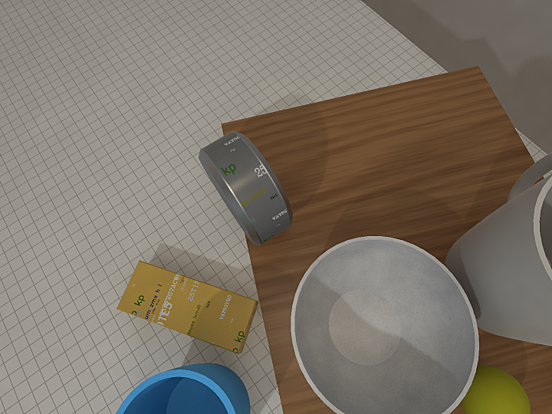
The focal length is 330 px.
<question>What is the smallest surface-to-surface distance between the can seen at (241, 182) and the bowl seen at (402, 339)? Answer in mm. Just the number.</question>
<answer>33</answer>
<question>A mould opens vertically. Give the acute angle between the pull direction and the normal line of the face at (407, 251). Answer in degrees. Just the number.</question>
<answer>86</answer>
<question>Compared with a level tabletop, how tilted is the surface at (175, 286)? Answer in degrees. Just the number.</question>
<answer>0</answer>
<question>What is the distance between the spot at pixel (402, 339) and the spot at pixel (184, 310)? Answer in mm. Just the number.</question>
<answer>166</answer>
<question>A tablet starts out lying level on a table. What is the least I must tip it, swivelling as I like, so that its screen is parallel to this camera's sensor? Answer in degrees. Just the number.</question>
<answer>20</answer>
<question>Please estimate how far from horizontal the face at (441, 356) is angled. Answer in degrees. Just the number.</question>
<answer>64</answer>
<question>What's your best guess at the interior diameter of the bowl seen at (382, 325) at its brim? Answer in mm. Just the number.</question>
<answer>109</answer>
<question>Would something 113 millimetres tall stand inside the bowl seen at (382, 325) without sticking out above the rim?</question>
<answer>no</answer>
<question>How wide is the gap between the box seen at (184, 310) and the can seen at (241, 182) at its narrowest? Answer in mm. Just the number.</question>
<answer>40</answer>
